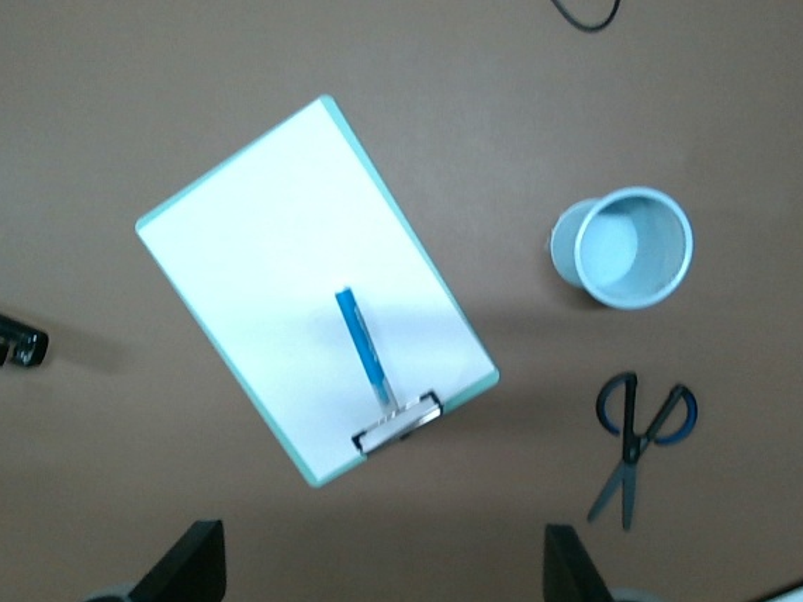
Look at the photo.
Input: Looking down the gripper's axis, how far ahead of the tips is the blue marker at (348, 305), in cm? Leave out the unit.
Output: 35.0
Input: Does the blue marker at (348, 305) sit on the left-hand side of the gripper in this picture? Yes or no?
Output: Yes
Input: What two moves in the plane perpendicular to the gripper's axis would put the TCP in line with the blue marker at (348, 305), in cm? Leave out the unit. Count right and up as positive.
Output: -5.7, 5.1
